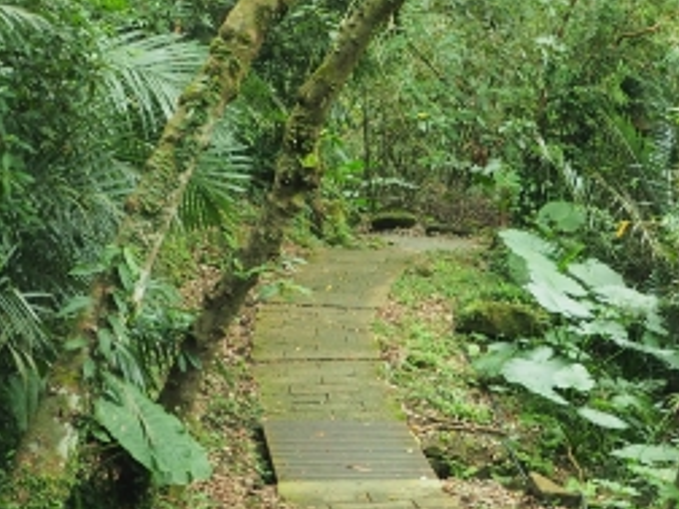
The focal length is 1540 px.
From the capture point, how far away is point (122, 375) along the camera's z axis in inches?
291

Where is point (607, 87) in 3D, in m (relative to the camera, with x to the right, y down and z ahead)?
(2.48, -1.55, 14.19)

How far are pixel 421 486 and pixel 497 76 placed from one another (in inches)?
233

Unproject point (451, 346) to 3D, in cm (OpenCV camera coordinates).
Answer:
(91, 75, 1254)

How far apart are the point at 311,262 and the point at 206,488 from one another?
5.00 meters

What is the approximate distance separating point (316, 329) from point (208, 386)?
163 centimetres

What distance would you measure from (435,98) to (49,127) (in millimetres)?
8764

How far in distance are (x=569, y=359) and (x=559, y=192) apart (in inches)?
116

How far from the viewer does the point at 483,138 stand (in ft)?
51.0

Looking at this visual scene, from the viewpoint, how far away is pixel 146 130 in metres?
8.05

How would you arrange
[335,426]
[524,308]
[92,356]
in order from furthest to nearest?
[524,308] → [335,426] → [92,356]

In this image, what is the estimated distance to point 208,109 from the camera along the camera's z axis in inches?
283

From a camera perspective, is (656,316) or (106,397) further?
(656,316)

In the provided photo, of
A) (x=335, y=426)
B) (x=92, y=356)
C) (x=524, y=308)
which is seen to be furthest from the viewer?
(x=524, y=308)

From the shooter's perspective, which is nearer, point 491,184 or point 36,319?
point 36,319

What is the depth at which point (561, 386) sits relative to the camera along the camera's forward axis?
11198mm

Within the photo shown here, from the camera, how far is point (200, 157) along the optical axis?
24.4 feet

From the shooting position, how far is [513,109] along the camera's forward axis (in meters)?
14.7

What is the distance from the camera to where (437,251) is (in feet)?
48.7

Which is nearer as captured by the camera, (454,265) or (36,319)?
(36,319)

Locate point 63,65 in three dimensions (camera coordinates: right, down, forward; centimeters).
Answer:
(-120, -82, 681)

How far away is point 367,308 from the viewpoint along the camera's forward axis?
12.9 metres

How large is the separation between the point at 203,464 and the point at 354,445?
294 cm
